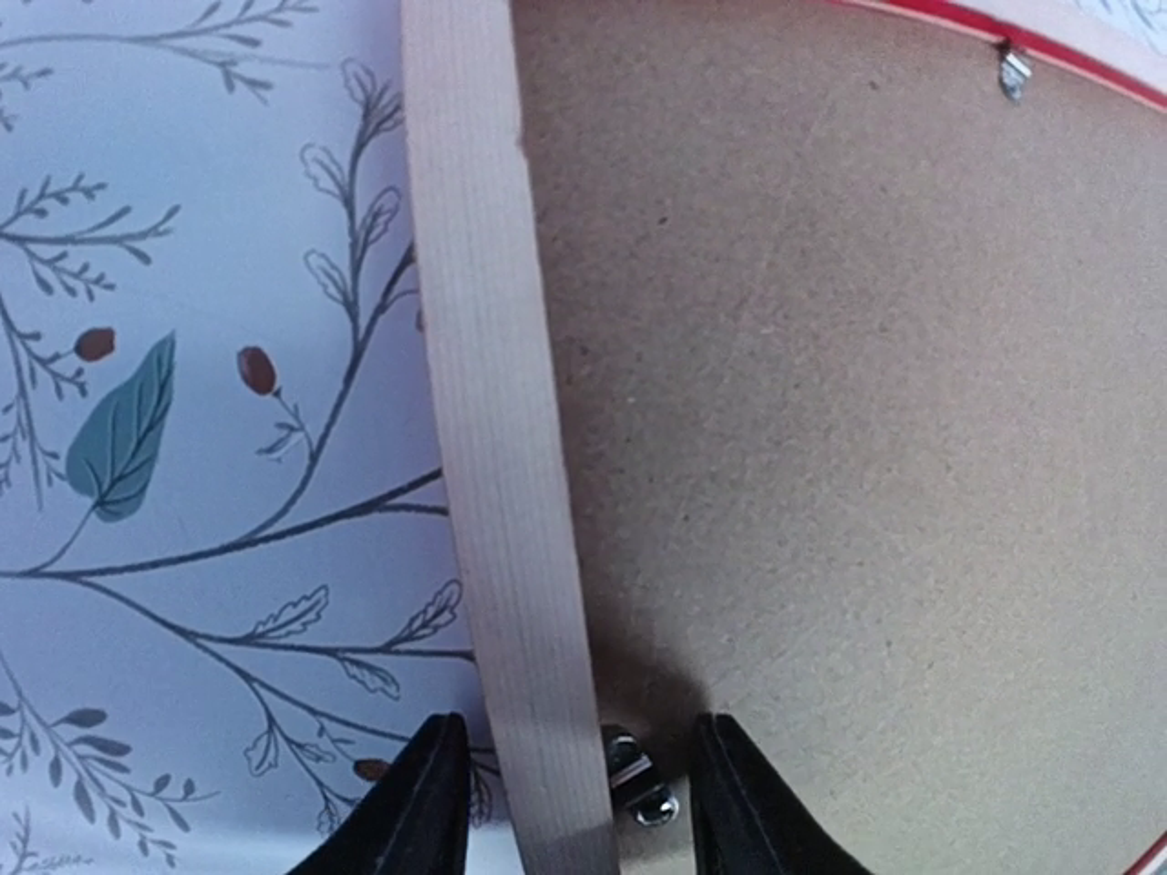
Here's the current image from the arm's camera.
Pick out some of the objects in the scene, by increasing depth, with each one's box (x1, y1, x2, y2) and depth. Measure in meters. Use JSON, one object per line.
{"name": "metal clip", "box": [602, 726, 680, 828], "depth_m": 0.096}
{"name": "brown fiberboard panel", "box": [516, 0, 1167, 875], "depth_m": 0.100}
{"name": "metal clip", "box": [999, 42, 1032, 102], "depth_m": 0.103}

